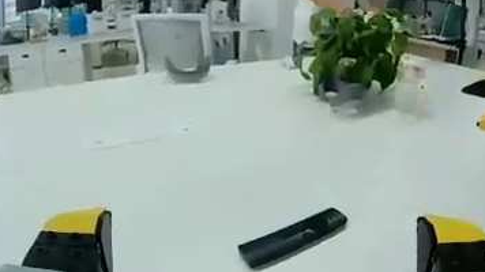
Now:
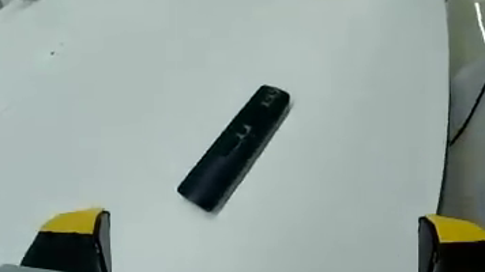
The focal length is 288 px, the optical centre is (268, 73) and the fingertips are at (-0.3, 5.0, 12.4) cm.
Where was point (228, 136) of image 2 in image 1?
[291, 229]
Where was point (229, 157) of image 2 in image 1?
[285, 241]
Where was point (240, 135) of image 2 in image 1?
[299, 232]
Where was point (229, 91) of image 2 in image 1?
[307, 204]
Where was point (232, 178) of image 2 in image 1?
[281, 255]
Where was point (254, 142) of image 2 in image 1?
[308, 239]
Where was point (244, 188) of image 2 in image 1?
[286, 265]
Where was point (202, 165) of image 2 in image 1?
[264, 239]
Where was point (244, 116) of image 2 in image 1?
[309, 222]
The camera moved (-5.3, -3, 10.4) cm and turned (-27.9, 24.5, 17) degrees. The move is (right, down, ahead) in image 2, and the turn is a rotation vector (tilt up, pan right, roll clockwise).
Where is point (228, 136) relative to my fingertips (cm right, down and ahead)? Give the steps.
Match in image 1: (291, 229)
Lens distortion: too large to triangulate
Estimated depth ≈ 27.3 cm
Right of the camera ≈ -3.9 cm
Down from the camera ≈ 6.1 cm
From the fingertips = (right, down, depth) − fingertips = (-3.9, 6.1, 27.3) − (-0.3, 5.0, 12.4) = (-3.6, 1.1, 14.9) cm
Is that point where the fingertips would close? no
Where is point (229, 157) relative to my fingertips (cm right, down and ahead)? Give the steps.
Match in image 1: (285, 241)
Lens distortion: too large to triangulate
Estimated depth ≈ 25.5 cm
Right of the camera ≈ -3.5 cm
Down from the camera ≈ 7.7 cm
From the fingertips = (right, down, depth) − fingertips = (-3.5, 7.7, 25.5) − (-0.3, 5.0, 12.4) = (-3.2, 2.7, 13.1) cm
Is that point where the fingertips would close? no
